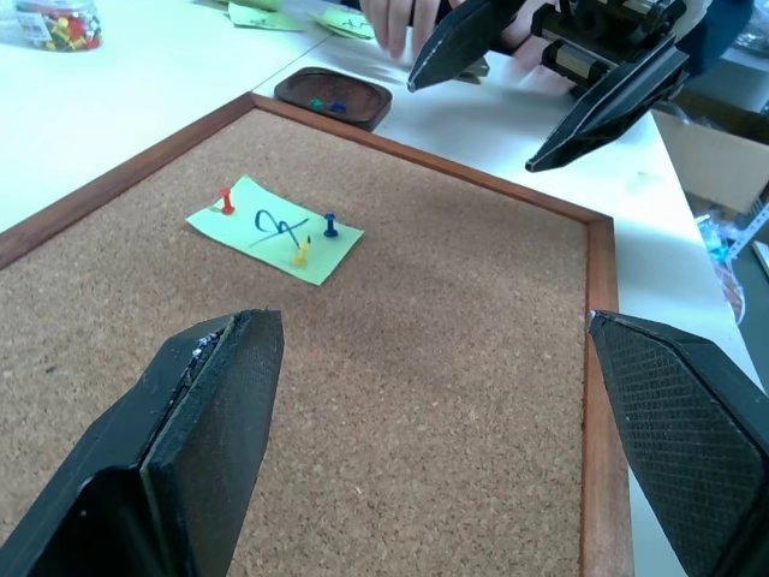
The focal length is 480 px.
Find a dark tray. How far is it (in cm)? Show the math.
Pixel: (361, 119)
Endpoints: (286, 79), (387, 113)
Span in pixels = sqrt((387 - 286)**2 + (113 - 79)**2) = 107 px
Real span ~ 9.1 cm
Depth = focal length * real span / span in pixels = 480 * 9.1 / 107 = 40.8 cm
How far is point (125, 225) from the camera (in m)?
0.24
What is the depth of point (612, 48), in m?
0.21
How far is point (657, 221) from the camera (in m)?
0.37
